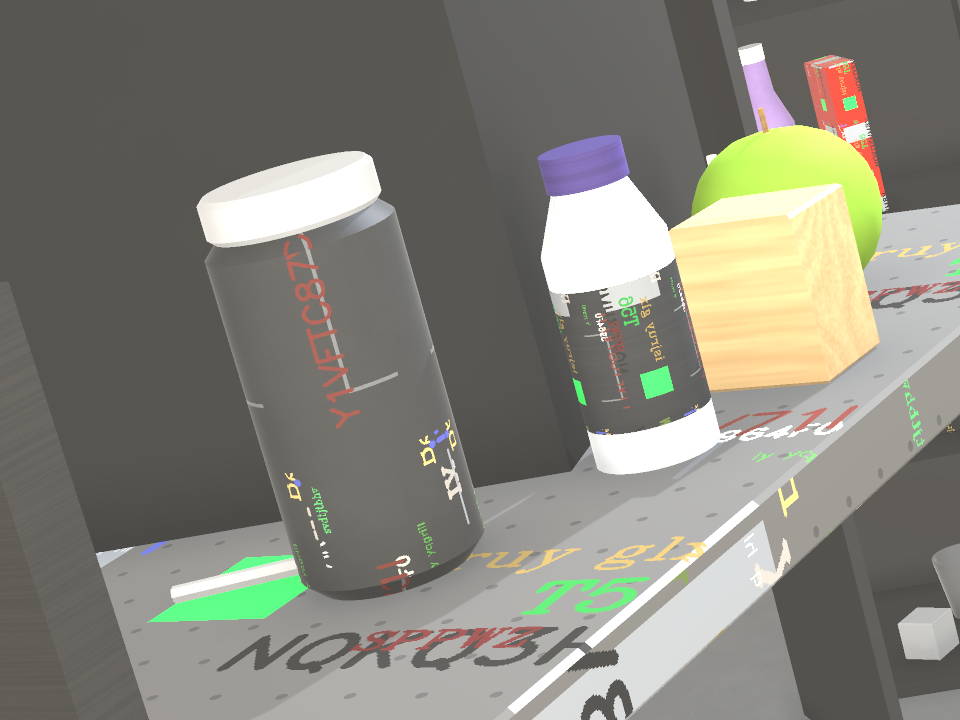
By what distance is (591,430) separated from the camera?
90.5cm

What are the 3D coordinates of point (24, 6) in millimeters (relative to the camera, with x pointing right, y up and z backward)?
(-165, 128, -926)

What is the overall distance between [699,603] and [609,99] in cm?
31.7

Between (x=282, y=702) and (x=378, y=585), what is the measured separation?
76mm

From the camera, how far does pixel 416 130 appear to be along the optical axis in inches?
35.35

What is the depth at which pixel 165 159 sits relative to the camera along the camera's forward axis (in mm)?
928

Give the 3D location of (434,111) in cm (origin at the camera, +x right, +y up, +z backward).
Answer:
(-1.6, 8.7, -89.4)

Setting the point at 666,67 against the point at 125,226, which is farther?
the point at 666,67

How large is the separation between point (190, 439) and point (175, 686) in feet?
0.559

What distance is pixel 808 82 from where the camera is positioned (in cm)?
294.6

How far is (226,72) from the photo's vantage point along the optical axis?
2.990ft

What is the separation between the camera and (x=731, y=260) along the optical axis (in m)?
0.944

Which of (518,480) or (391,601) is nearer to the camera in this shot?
(391,601)

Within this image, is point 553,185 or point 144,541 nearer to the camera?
point 553,185

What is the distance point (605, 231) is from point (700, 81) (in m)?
1.745

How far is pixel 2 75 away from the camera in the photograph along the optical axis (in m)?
0.937

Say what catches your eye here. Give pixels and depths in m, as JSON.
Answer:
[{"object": "block", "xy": [775, 289], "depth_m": 0.938}, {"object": "bottle", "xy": [622, 313], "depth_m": 0.881}]

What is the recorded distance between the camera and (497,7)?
3.071 ft
